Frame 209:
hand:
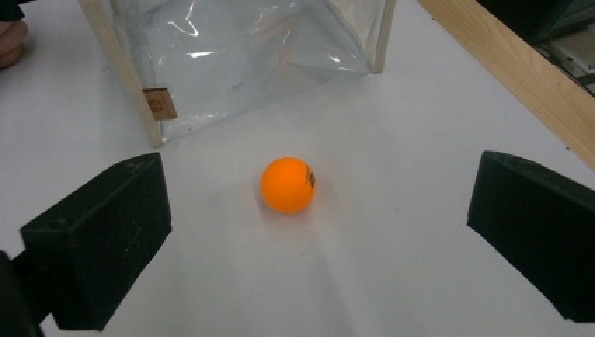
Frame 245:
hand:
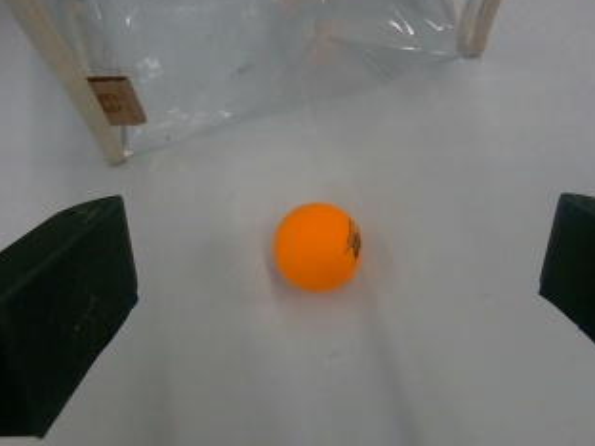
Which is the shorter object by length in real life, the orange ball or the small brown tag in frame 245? the small brown tag
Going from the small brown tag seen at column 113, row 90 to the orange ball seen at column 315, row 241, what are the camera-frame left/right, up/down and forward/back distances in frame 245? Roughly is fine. 91 mm to the right; 67 mm down; 13 mm back
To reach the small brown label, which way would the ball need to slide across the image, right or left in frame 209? left
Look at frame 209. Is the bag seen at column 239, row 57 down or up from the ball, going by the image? up
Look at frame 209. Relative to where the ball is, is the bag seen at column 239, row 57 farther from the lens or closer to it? farther
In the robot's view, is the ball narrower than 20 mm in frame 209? no
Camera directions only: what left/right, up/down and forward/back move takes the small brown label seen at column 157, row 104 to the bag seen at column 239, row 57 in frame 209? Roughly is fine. 45 mm to the right; 69 mm up; 91 mm forward
